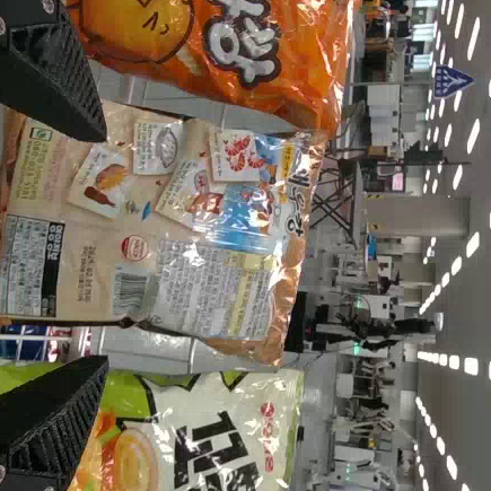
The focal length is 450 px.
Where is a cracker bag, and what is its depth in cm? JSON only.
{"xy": [163, 227], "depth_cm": 26.5}
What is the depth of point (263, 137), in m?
0.293
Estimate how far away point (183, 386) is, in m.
0.282
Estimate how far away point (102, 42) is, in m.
0.290
